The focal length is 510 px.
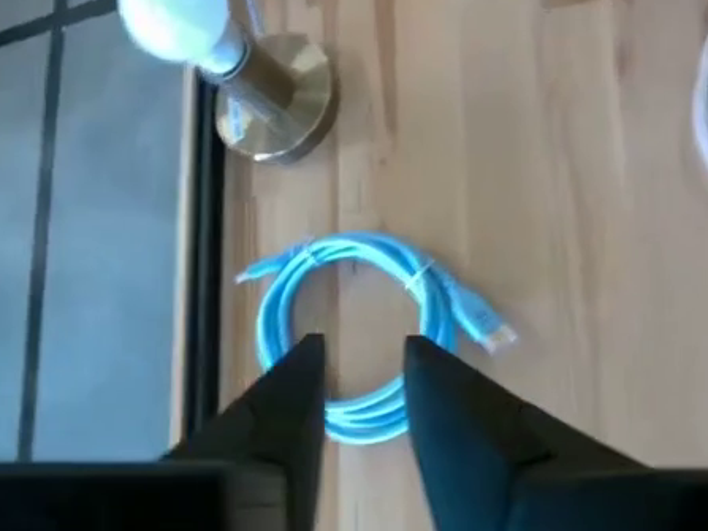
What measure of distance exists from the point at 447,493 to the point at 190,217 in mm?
347

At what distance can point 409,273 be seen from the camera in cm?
31.7

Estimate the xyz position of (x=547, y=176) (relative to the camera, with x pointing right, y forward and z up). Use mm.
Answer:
(117, 318, 54)

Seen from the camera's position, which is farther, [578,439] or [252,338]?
[252,338]

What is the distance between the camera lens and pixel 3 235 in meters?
1.814

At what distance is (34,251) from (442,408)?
2.013m

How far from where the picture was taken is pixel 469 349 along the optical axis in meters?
0.321

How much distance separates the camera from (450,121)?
0.345 meters

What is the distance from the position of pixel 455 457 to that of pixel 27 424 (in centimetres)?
196.6

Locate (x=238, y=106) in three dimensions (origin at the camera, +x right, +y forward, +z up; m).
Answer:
(-0.088, 0.385, 0.119)

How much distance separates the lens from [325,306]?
36.0cm

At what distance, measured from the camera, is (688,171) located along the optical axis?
29.1cm

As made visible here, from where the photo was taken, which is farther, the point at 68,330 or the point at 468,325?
the point at 68,330

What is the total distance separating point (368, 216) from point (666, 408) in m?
0.208

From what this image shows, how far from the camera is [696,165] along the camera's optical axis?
0.290 m

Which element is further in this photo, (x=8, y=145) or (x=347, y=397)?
(x=8, y=145)

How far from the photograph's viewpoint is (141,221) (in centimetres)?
158.1
